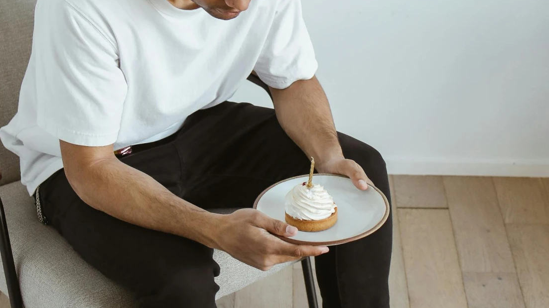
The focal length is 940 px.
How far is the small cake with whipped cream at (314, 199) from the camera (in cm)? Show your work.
Opposite edges: (313, 158), (312, 232)
Real size ≈ 12.3 cm
Size in the image = √((313 − 312)² + (232 − 158)²) = 74 px
Depth = focal length × real size ÷ size in the image = 940 × 12.3 ÷ 74 = 156.2 cm
